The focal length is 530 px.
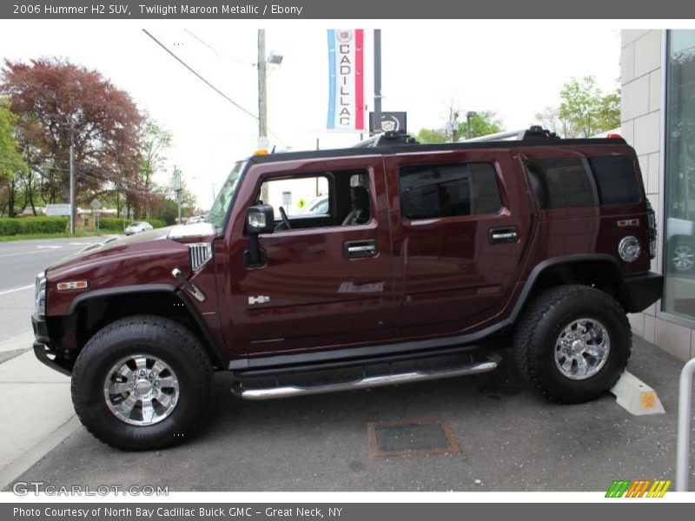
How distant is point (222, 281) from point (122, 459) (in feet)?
4.63

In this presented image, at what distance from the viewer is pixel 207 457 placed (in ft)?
11.9

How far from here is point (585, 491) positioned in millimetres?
3088

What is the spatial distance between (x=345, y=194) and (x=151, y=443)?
8.48ft

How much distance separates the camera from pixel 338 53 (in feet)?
35.8

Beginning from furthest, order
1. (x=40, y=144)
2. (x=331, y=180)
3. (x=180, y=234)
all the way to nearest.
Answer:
(x=40, y=144) > (x=331, y=180) > (x=180, y=234)

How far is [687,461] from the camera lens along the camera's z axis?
2.57 m

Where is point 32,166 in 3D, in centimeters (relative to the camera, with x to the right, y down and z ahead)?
(-2858, -856, 4766)

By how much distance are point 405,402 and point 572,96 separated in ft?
98.2

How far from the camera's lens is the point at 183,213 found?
78.4 metres

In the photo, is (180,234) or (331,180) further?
(331,180)

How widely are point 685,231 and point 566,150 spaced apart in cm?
174

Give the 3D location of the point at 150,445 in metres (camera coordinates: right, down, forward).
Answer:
(-1.39, 1.30, 3.70)

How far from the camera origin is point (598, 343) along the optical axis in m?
4.20

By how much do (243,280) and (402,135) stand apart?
172 cm

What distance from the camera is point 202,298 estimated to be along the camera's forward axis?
373cm

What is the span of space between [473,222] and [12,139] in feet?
140

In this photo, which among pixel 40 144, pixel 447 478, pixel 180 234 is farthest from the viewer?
pixel 40 144

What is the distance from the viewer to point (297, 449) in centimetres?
372

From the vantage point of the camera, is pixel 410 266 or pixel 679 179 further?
pixel 679 179

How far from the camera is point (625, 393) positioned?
4.15 m

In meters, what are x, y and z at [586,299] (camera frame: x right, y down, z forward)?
(1.87, 0.30, 4.10)

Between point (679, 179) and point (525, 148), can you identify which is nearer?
point (525, 148)
